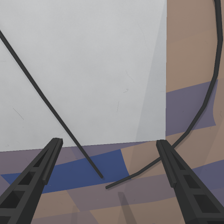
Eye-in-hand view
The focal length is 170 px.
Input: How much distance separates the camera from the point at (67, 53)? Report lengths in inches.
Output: 6.2 inches.
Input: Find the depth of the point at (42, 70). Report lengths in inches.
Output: 6.5 inches.
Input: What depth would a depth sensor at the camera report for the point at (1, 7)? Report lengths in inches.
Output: 5.6 inches.
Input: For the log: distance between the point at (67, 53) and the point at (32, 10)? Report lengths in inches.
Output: 1.7 inches.
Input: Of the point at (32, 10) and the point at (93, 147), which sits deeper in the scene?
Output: The point at (93, 147).
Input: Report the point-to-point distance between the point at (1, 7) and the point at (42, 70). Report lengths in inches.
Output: 2.3 inches.
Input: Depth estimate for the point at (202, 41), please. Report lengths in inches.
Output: 5.9 inches.
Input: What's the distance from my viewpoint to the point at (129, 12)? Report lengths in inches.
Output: 5.5 inches.
